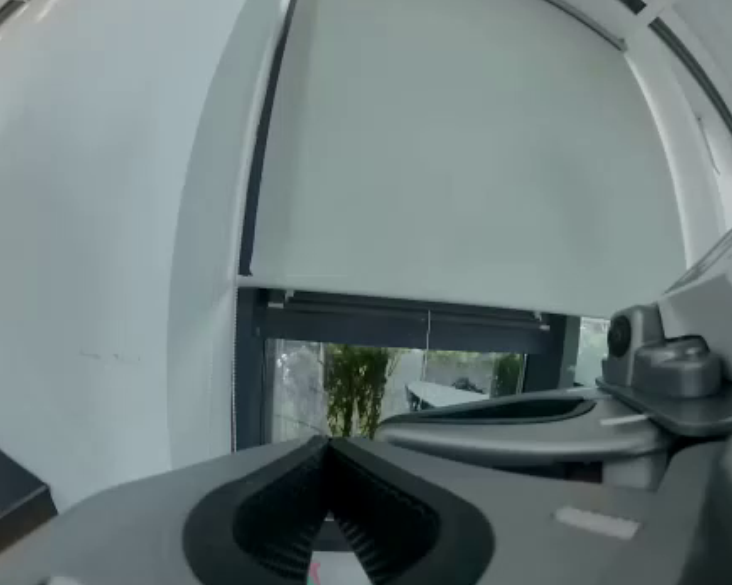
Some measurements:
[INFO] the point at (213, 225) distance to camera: 326mm.
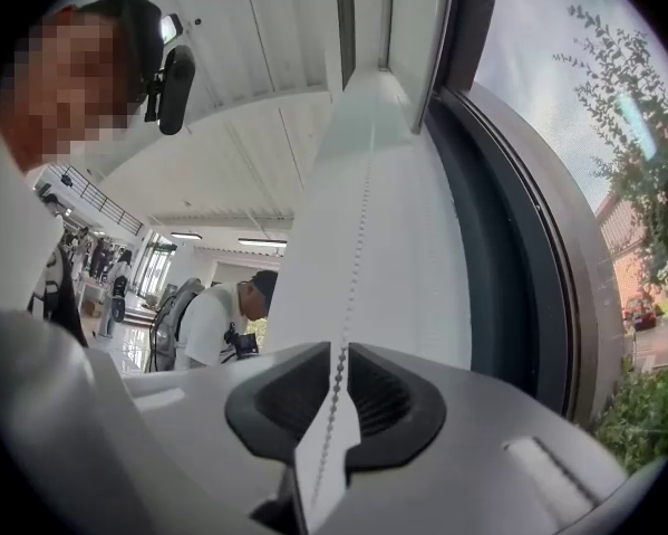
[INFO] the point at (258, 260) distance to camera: 4075mm.
